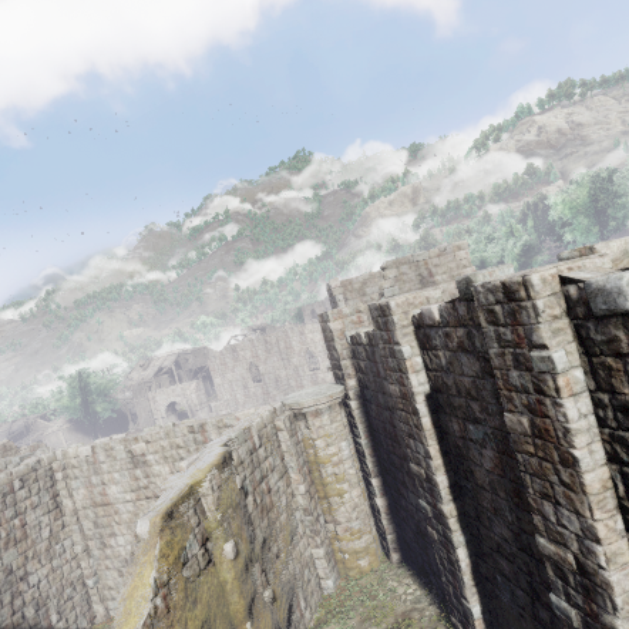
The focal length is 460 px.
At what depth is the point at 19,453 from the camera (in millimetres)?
25800

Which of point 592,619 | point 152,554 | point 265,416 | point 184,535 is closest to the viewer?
point 592,619

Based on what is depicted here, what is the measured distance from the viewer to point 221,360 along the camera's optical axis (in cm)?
6004

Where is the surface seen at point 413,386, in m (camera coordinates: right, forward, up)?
(2.16, 10.01, -1.63)

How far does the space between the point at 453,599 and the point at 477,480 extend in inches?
153

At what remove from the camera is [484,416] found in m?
8.35

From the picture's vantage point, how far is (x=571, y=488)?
20.1 ft

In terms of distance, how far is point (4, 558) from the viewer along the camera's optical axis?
14.4 metres

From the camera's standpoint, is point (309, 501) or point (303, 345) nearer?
point (309, 501)

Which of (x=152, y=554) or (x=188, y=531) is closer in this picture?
(x=152, y=554)

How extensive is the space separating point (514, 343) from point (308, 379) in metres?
49.9

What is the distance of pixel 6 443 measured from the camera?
2523 cm

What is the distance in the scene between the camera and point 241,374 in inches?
2332

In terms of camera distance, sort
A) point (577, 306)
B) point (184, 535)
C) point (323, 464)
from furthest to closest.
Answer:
1. point (323, 464)
2. point (184, 535)
3. point (577, 306)

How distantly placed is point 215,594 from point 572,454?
291 inches

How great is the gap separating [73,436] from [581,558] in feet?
280

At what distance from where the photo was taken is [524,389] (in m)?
6.55

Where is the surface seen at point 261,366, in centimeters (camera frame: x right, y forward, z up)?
(-696, 5800, -696)

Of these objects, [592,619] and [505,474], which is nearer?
[592,619]

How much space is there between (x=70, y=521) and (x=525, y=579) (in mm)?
16266

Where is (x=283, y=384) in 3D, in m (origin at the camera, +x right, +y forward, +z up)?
(-3.94, 56.62, -9.12)

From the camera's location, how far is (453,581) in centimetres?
1043

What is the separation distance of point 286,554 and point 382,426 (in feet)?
15.1
